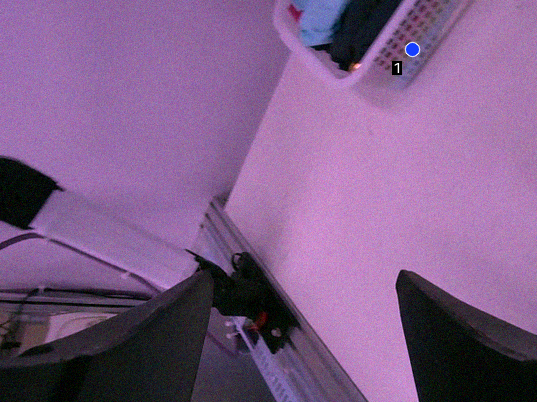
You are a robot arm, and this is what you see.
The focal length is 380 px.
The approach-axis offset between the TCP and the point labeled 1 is 345 millimetres.
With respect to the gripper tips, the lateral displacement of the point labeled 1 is 119 millimetres to the right.
